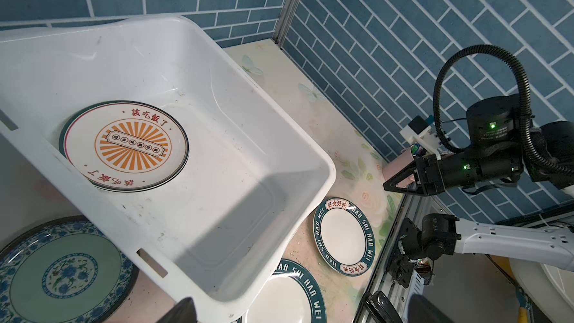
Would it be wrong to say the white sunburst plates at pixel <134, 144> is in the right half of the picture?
yes
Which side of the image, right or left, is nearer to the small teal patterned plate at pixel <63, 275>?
left
